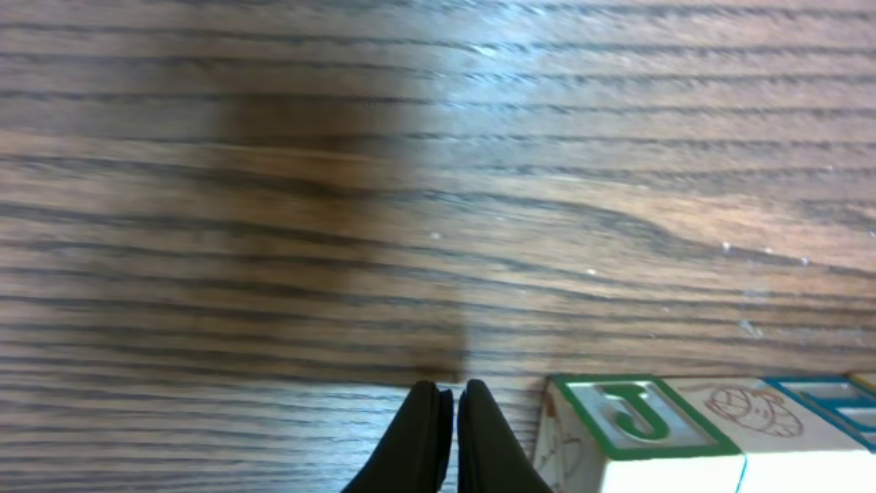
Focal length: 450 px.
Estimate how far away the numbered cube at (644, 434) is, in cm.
9.6
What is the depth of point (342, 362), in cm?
9.9
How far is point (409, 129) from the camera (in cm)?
8.8
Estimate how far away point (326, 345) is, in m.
0.097
